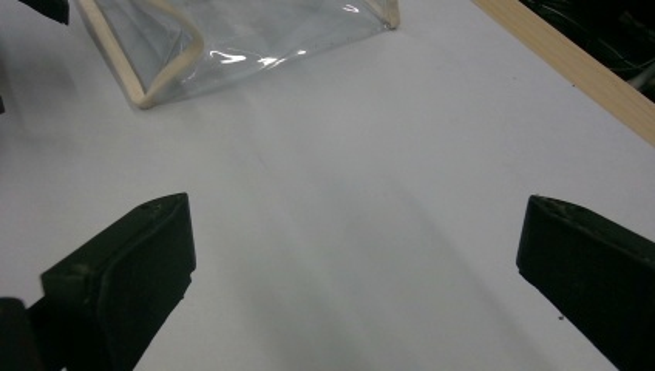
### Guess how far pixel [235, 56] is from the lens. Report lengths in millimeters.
287 mm, roughly.

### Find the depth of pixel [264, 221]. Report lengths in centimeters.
Somewhere near 21.7 cm.

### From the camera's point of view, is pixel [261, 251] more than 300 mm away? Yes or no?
No

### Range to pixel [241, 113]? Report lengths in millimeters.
About 257 mm.

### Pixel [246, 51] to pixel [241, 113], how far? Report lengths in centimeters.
About 7.0 cm, straight-line.

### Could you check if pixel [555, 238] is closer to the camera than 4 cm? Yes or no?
No

